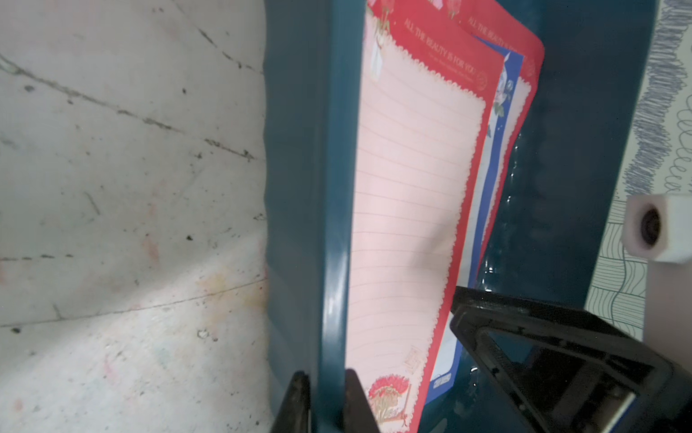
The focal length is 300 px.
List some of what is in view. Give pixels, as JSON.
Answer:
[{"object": "box", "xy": [319, 188]}]

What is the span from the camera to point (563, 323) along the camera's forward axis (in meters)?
0.16

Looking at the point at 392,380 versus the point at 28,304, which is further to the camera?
the point at 392,380

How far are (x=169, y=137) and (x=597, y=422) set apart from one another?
207 millimetres

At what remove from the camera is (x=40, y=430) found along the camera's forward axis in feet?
0.30

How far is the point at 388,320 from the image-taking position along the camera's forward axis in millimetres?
178

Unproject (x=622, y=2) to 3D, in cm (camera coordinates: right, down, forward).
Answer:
(15.4, -11.2, 18.1)

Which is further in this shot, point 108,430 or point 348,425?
point 108,430

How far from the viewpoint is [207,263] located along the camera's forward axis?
117 mm

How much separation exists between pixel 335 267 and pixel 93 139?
0.268 ft

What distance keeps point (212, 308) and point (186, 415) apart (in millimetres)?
45

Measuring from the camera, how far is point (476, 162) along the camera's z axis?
0.20 meters

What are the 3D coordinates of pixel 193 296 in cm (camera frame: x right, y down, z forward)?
(-6.1, 3.0, 11.6)

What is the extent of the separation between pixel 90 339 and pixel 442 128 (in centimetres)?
17.4

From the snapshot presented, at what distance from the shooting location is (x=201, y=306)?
4.68 inches

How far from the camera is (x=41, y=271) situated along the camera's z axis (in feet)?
0.27

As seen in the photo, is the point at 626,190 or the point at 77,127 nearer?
the point at 77,127

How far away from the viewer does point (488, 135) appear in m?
0.20
